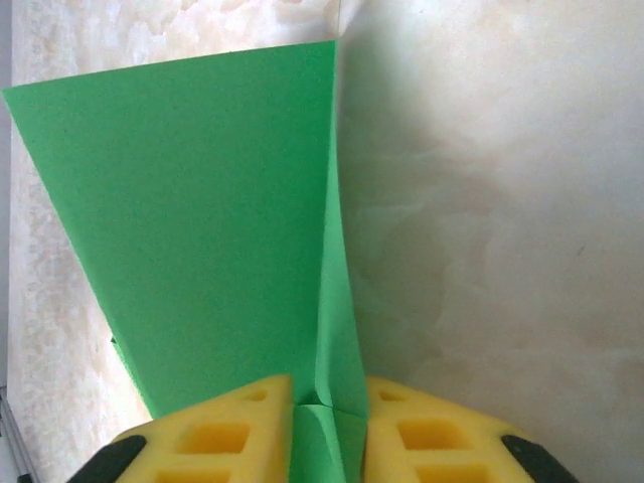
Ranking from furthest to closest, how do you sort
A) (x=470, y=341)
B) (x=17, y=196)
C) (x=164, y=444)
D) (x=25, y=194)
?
(x=17, y=196)
(x=25, y=194)
(x=470, y=341)
(x=164, y=444)

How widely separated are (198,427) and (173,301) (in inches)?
1.51

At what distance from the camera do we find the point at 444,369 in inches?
3.61

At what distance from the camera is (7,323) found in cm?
57.2

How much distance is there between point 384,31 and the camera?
0.336 feet

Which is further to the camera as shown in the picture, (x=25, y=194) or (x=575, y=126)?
(x=25, y=194)

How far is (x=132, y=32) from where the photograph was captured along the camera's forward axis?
22.3cm

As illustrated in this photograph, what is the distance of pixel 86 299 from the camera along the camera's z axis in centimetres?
28.8

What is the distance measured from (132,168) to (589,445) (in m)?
0.109

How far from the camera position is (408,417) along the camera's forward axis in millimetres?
71

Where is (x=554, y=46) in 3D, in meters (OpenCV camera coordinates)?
(0.045, -0.038, 0.075)

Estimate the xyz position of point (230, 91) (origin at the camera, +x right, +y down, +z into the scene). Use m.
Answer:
(-0.021, -0.035, 0.090)

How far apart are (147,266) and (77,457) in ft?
0.997

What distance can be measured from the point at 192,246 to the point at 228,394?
0.037m

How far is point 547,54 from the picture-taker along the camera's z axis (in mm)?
76

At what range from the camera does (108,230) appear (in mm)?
93

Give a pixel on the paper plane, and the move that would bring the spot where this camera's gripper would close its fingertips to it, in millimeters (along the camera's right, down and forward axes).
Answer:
[201, 221], offset (-30, -41, 3)

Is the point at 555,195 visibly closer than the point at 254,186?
Yes
